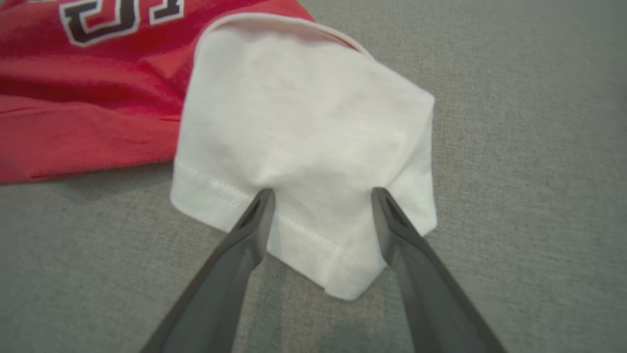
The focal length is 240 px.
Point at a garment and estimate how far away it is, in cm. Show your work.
Location: (305, 124)
Edges: (190, 82), (436, 220)
Span in pixels = √((436 - 190)² + (220 - 82)²) = 282 px
Actual span ≈ 11.7 cm
Depth = focal length · actual span / span in pixels = 240 · 11.7 / 282 = 10.0 cm
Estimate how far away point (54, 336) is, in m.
0.114
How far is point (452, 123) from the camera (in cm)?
14.9
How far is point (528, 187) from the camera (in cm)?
12.7
